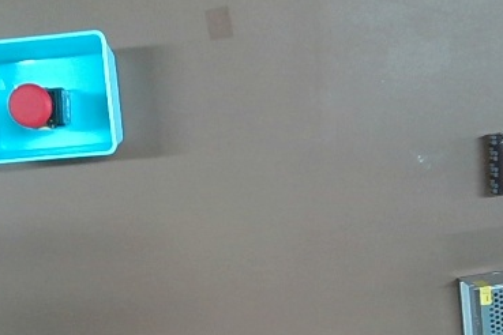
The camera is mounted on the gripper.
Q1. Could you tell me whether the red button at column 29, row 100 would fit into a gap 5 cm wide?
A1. yes

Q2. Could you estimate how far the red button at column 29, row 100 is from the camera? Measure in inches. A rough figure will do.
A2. about 18 in

